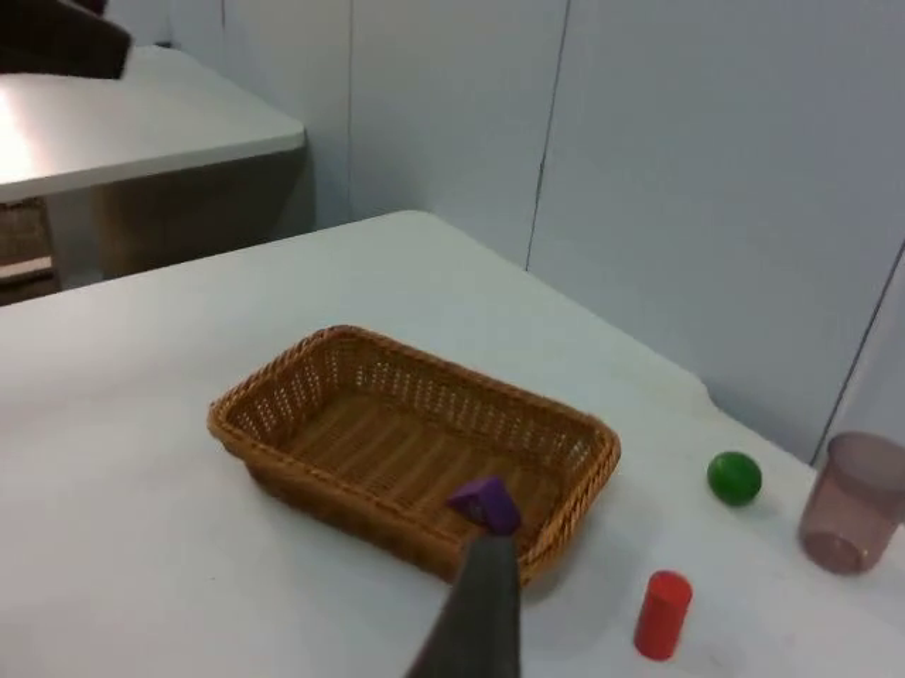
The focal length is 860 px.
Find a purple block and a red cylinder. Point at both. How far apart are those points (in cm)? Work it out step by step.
Purple block: at (482, 500), depth ≈ 66.4 cm
Red cylinder: at (668, 599), depth ≈ 56.6 cm
Difference across the image ≈ 12.7 cm
Depth difference = 66.4 - 56.6 = 9.8 cm
Distance = √(difference across the image² + depth difference²) = √(12.7² + 9.8²) = 16.0 cm
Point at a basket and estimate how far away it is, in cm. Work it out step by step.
Location: (359, 427)
Edges: (238, 386), (579, 522)
Span in the image = √((579 - 238)² + (522 - 386)²) = 367 px
Actual span ≈ 30.0 cm
Depth = focal length · actual span / span in the image = 860 · 30.0 / 367 = 70.3 cm
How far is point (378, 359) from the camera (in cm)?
78.8
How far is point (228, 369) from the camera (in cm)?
83.5
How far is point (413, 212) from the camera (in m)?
1.19
